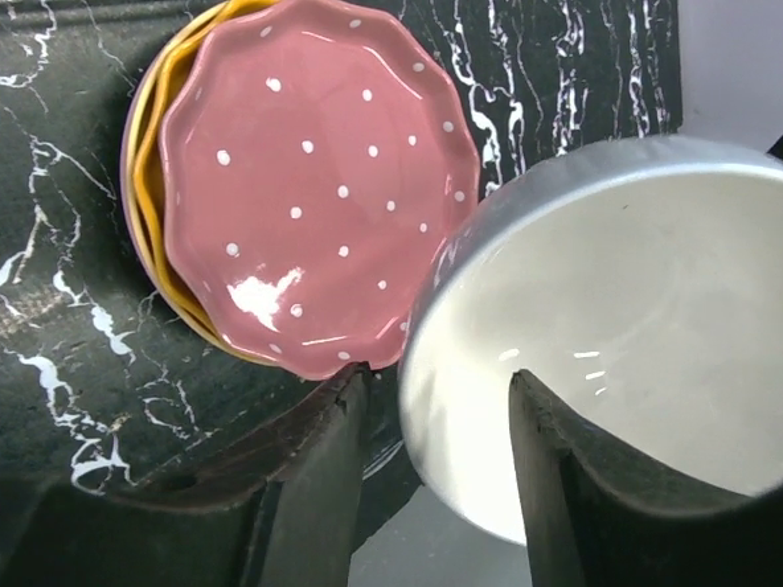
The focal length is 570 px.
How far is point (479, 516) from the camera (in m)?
0.152
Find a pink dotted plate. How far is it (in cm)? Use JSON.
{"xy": [322, 163], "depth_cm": 30.4}
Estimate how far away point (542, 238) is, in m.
0.151
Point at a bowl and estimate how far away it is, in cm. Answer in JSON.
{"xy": [664, 274], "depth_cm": 16.7}
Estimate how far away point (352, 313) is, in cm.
32.9
